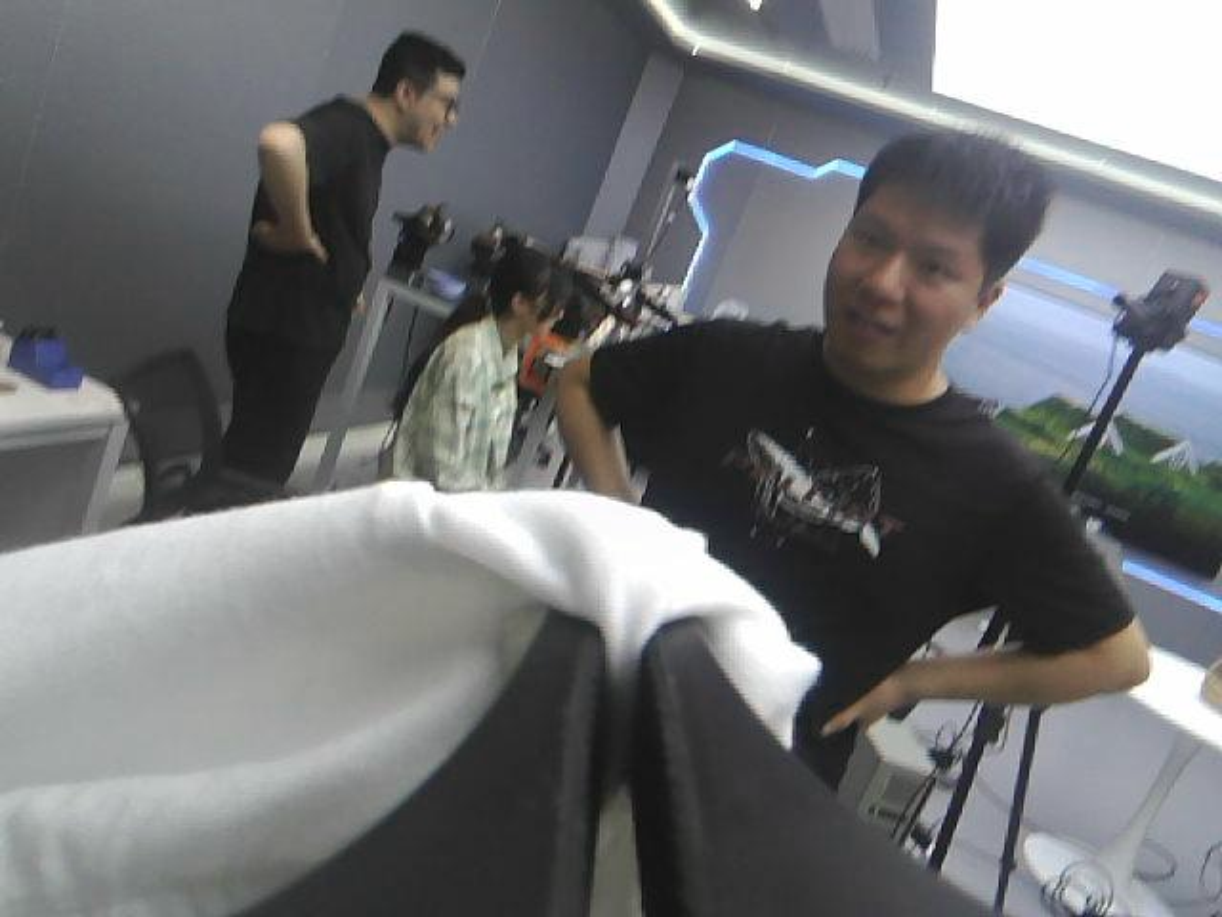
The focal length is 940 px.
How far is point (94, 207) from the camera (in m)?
2.512
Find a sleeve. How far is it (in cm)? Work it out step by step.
Position in the image: (1051, 581)
Edge pixels: (1006, 516), (1086, 644)
Apparent size = √((1086 − 1006)² + (644 − 516)²) = 151 px
Actual size ≈ 13.9 cm
Distance = focal length × actual size / apparent size = 940 × 13.9 / 151 = 86.5 cm
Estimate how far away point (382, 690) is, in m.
0.110
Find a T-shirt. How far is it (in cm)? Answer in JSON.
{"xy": [881, 520], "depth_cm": 92.7}
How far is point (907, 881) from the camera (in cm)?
6.3
